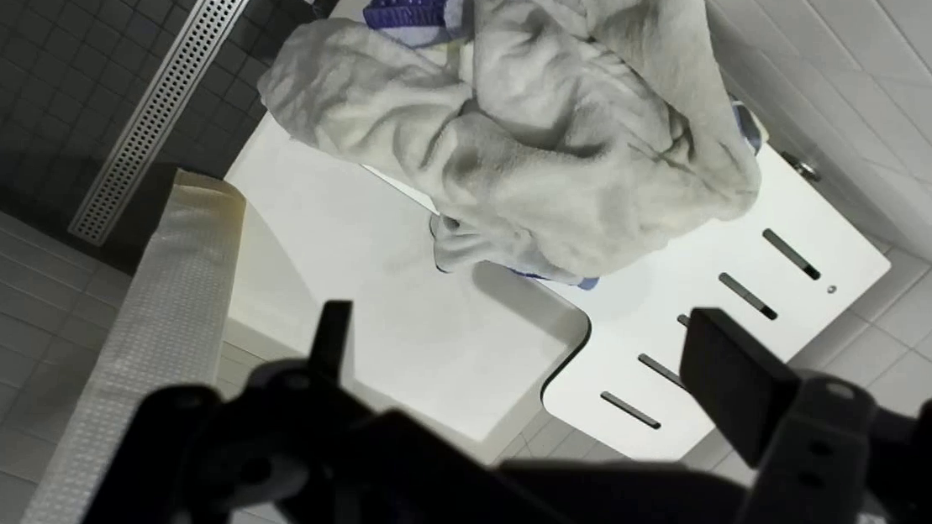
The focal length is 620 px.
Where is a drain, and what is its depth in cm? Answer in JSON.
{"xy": [169, 100], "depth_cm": 120.6}
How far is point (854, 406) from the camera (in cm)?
11.2
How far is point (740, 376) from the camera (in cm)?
13.5
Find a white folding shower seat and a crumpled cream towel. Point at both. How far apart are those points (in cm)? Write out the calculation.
White folding shower seat: at (620, 322), depth ≈ 98.2 cm
Crumpled cream towel: at (544, 147), depth ≈ 63.0 cm
Gap in the image plane ≈ 29.0 cm
Depth gap = 98.2 - 63.0 = 35.2 cm
Straight-line distance = √(gap in the image plane² + depth gap²) = √(29.0² + 35.2²) = 45.6 cm
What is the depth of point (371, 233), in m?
1.38
